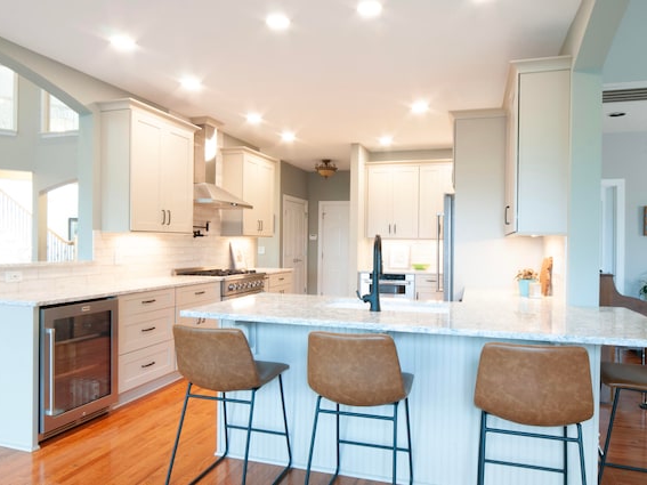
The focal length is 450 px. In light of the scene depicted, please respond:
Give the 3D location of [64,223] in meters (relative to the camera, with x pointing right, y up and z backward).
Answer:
(-4.73, 0.35, -8.32)

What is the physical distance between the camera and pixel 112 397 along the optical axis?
3.31 metres

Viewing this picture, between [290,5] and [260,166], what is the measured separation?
340 cm

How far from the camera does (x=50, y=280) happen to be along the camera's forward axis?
356 centimetres

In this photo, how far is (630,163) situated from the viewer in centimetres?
529

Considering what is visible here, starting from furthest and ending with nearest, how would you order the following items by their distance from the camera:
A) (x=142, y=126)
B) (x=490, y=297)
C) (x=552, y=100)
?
(x=142, y=126), (x=490, y=297), (x=552, y=100)

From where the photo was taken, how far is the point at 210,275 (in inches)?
189

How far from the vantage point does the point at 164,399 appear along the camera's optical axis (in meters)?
3.66

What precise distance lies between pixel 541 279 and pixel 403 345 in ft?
5.85

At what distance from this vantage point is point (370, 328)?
2087 mm

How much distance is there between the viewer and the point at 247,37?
3.11 m

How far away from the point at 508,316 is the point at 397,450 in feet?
2.94

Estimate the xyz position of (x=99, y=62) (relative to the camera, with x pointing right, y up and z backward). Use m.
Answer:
(-1.76, 1.43, -3.59)

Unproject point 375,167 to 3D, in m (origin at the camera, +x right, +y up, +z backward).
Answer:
(0.78, 1.11, -6.54)

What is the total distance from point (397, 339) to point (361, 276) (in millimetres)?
3795

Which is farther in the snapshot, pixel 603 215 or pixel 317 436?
pixel 603 215

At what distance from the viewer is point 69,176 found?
7.42 m

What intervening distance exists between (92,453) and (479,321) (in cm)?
238

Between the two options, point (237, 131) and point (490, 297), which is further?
point (237, 131)

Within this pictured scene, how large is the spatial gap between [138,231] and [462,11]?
3091 mm

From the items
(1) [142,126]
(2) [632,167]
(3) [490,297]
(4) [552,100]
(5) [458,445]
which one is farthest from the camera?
(2) [632,167]

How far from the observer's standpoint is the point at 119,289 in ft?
11.3

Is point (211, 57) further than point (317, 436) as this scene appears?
Yes
